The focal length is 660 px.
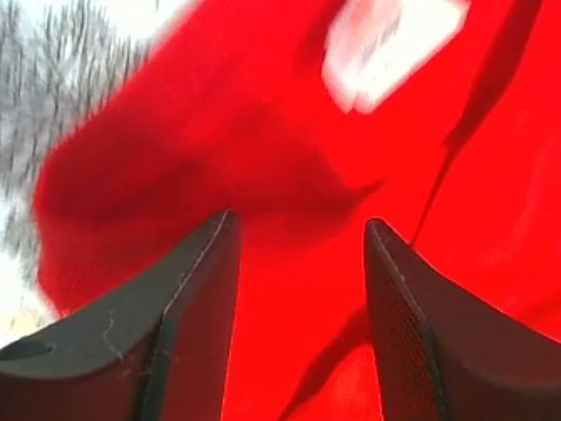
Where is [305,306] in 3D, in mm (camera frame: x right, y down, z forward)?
(7, 25, 176)

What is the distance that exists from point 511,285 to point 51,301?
0.12 meters

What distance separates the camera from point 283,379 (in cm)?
18.5

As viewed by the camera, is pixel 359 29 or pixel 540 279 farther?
pixel 540 279

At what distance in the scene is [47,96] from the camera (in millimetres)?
138

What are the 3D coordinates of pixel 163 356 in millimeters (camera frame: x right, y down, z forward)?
(-14, 17, 82)

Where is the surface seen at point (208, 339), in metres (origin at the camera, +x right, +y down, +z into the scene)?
(-0.012, 0.022, 0.117)

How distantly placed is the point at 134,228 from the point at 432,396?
0.10m

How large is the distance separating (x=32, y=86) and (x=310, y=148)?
62 mm

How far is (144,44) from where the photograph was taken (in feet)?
0.44

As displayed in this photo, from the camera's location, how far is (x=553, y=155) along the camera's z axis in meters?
0.16

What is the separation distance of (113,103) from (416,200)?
7.6 centimetres

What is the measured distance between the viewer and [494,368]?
0.07 metres

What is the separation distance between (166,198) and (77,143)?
2.4 cm

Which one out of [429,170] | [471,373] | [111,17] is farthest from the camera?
[429,170]

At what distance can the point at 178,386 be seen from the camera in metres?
0.09

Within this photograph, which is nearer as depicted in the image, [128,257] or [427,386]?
[427,386]

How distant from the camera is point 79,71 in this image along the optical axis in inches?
5.36

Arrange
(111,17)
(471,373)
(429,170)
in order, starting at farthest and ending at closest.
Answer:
(429,170) → (111,17) → (471,373)

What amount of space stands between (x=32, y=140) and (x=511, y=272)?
0.410ft

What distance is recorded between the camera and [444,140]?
156 millimetres

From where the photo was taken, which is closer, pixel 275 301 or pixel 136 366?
pixel 136 366

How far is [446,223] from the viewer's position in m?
0.17
